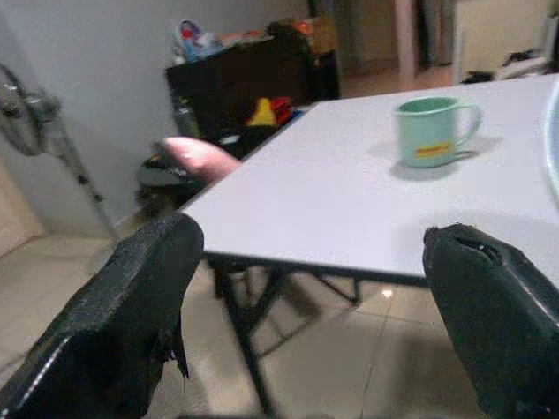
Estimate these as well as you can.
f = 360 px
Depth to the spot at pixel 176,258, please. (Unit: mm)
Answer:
about 82 mm
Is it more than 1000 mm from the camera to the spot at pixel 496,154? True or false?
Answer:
false
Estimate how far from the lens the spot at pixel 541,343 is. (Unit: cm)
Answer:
about 5.8 cm
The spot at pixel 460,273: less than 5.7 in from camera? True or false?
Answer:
true
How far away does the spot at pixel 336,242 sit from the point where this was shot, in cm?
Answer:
about 38.1 cm
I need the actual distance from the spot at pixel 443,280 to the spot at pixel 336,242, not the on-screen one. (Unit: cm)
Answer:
about 29.2 cm
